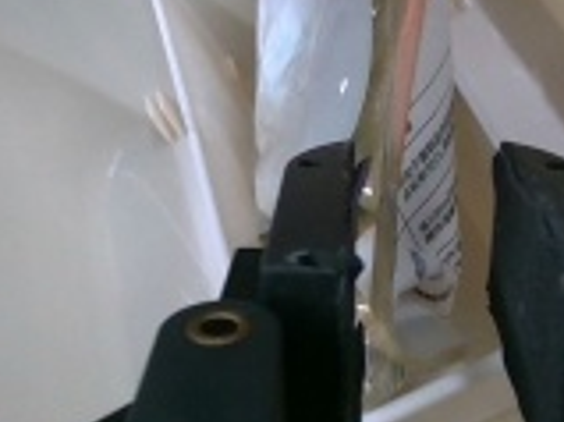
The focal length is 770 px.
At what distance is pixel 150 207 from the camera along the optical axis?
24.4cm

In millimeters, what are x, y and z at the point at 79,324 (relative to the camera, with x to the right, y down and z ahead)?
(-52, 29, 211)

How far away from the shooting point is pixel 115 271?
235 mm

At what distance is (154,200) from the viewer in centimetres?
24.5

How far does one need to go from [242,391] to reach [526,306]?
0.039 metres

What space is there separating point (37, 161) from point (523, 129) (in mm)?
139

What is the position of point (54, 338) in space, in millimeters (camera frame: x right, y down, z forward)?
(-55, 31, 196)

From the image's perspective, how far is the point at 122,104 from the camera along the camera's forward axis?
0.249 metres

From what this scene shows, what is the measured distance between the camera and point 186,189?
246mm

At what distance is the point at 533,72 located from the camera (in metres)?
0.223

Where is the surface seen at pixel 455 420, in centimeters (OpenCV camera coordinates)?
(3.6, 4.3, 16.0)

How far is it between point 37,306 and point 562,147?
0.144m

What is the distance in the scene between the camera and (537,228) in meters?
0.082

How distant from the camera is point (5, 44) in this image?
0.218 meters

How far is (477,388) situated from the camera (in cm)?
13.9

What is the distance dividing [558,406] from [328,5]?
0.355ft
